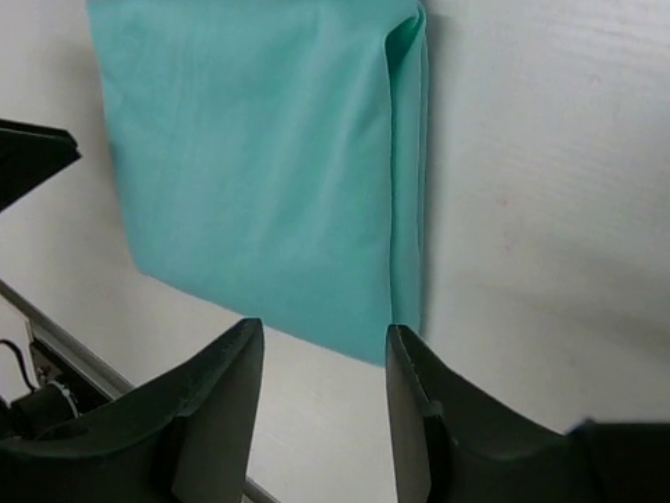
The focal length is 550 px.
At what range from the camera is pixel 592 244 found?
0.22 meters

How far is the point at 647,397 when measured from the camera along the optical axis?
0.22 metres

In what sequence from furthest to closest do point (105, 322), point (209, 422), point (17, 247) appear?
point (17, 247) > point (105, 322) > point (209, 422)

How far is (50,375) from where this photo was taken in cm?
67.8

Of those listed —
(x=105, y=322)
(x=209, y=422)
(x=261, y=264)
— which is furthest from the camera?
(x=105, y=322)

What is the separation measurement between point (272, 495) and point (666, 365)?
1.081 feet

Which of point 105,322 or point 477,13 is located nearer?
point 477,13

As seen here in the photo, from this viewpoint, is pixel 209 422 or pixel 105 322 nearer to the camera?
pixel 209 422

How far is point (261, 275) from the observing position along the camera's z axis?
0.33 meters

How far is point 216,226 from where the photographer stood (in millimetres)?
343

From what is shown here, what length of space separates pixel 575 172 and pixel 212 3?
19.7cm

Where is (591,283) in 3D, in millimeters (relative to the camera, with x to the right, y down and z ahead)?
(107, 13, 225)

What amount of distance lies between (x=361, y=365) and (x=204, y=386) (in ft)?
0.78

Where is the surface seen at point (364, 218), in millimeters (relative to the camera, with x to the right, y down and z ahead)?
(14, -16, 264)

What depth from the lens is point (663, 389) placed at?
0.714 feet

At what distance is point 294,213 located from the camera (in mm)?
293

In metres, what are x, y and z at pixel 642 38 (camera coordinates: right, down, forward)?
(0.108, -0.075, 0.190)

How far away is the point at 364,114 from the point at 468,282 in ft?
0.30

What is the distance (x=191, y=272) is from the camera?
376 millimetres

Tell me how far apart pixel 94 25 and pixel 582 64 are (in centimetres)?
30.0

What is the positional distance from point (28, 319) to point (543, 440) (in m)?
0.73

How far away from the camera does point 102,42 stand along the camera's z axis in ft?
1.17

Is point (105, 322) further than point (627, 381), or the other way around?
point (105, 322)
